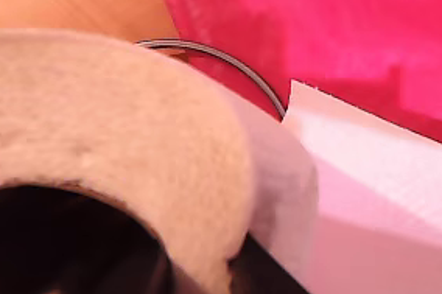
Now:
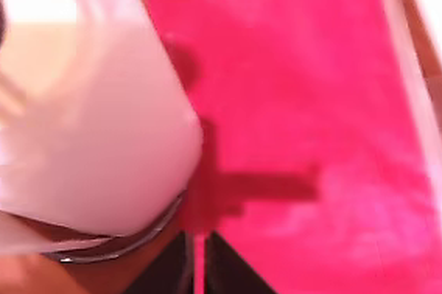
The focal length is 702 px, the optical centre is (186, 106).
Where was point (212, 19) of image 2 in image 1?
out of view
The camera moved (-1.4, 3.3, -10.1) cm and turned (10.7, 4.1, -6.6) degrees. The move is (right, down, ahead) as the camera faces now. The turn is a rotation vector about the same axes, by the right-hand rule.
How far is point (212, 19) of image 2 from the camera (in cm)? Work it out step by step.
In image 1: out of view, so can't triangulate
Depth by eye ~ 48.0 cm
